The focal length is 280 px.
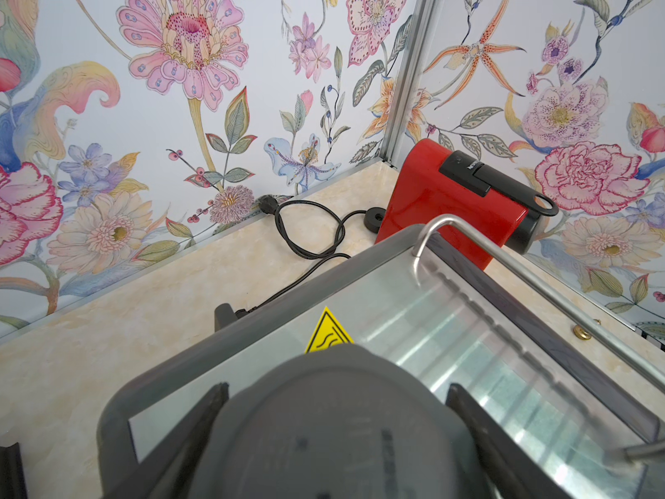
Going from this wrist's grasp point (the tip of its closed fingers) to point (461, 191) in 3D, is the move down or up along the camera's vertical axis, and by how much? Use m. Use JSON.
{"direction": "up", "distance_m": 0.124}

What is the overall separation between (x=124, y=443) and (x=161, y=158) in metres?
0.390

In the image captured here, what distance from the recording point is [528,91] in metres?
0.519

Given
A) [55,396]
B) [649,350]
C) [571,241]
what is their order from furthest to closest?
[571,241], [649,350], [55,396]

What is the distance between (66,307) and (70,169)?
20.3cm

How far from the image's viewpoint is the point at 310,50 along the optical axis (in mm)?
466

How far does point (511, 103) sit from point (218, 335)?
26.10 inches

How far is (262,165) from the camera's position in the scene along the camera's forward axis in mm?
532

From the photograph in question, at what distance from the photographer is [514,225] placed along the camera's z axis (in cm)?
35.8

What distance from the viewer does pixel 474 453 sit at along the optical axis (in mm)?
75

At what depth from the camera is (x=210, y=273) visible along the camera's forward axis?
1.543 ft

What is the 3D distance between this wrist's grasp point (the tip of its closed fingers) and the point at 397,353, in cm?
4.8

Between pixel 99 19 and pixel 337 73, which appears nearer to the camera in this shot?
pixel 99 19

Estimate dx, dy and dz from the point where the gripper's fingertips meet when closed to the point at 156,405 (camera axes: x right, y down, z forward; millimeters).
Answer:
(-70, 8, 14)

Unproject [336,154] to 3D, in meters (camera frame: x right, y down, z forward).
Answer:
(0.010, -0.214, 0.669)

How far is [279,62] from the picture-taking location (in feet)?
1.442

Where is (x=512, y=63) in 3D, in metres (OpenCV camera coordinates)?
(0.344, -0.333, 0.518)

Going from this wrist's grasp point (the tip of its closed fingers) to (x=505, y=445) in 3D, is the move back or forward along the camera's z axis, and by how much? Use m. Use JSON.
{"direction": "back", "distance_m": 0.023}

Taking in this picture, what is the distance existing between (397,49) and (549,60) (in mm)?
291

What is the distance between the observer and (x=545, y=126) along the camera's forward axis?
52.2 cm

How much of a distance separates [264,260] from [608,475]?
45.6cm

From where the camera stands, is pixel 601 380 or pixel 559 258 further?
pixel 559 258

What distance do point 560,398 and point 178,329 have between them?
0.430 m

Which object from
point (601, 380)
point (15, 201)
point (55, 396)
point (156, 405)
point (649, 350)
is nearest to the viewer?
point (156, 405)

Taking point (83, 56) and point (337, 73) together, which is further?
point (337, 73)

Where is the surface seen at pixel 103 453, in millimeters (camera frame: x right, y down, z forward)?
(-79, 65, 99)

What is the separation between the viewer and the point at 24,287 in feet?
1.237
